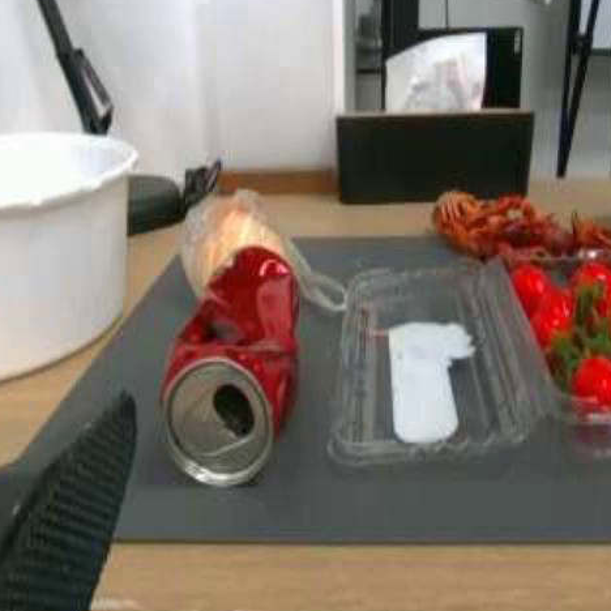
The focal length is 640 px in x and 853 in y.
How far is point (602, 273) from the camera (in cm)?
44.6
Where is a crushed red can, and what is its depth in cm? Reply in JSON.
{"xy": [231, 377], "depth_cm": 29.6}
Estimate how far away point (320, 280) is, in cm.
52.7
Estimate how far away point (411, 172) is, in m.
0.766
